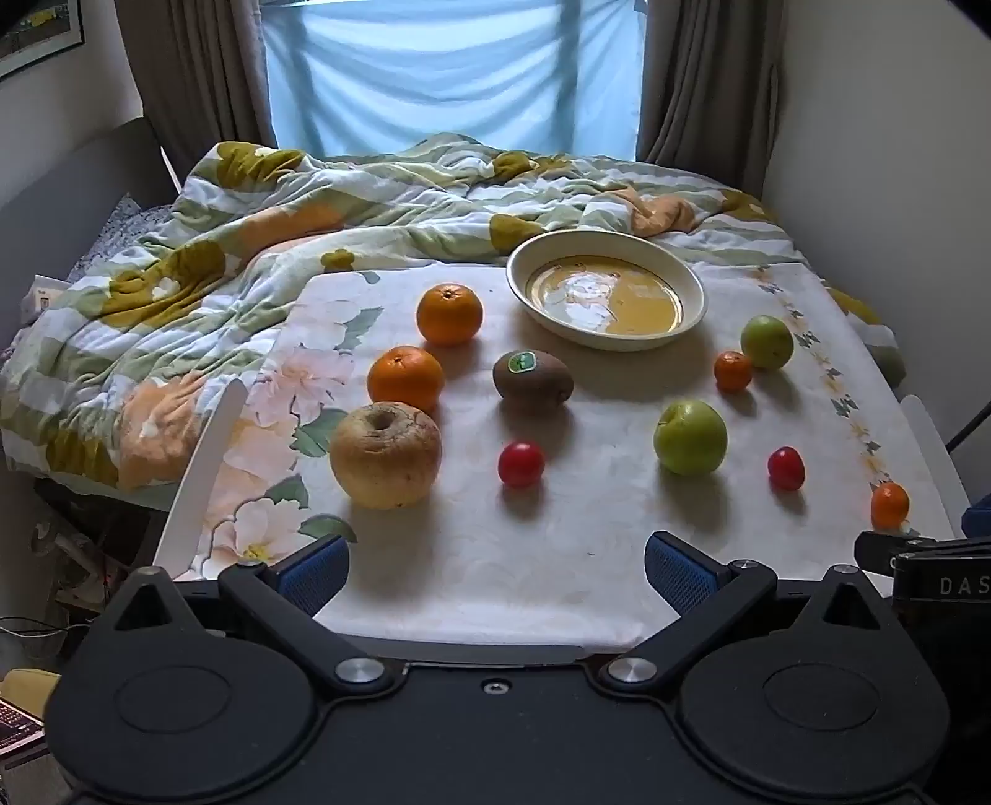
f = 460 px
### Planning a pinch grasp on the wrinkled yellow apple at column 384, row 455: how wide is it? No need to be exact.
I'd say 7 cm.

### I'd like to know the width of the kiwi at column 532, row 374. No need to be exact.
Around 4 cm, I'd say.

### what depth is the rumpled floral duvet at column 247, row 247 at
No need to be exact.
The camera is 85 cm from the rumpled floral duvet at column 247, row 247.

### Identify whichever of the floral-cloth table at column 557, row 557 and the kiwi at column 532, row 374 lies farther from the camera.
I'd go with the kiwi.

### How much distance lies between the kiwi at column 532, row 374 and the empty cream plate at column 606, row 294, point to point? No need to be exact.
Roughly 18 cm in a straight line.

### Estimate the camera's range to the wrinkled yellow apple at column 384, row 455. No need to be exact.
26 cm, roughly.

